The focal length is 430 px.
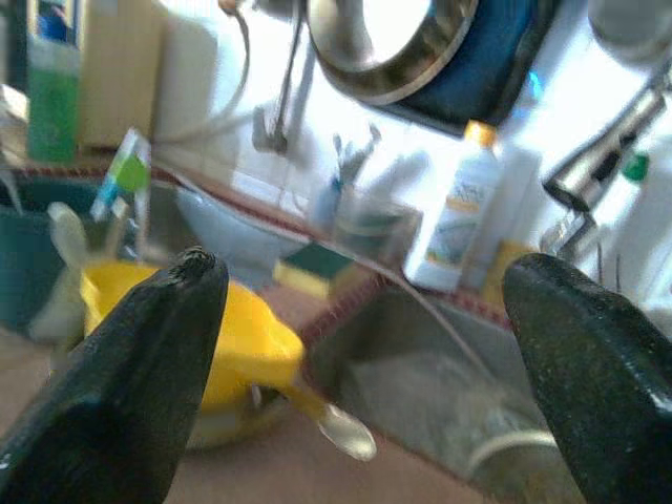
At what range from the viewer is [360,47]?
0.576 m

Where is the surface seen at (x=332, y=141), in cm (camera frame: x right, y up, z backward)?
(-0.6, 17.5, -69.9)

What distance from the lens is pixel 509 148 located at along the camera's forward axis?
59.2 centimetres

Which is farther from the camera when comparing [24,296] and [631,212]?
[631,212]

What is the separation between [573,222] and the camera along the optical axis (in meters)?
0.526

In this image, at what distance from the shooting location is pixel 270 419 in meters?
0.245

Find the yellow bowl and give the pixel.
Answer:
[226, 335]

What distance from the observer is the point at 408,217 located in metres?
0.571

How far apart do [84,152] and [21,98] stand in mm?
158

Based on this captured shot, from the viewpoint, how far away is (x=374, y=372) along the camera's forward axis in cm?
50.3

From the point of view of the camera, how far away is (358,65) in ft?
1.915

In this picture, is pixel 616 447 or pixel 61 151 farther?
pixel 61 151

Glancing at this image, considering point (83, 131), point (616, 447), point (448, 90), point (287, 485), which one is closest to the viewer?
point (616, 447)

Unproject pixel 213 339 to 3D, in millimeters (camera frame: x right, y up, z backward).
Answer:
(-26, -20, -91)

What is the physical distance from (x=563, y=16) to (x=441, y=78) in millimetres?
167

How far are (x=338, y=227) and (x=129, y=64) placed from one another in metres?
0.478

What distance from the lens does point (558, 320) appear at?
79mm

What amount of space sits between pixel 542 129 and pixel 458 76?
0.137m
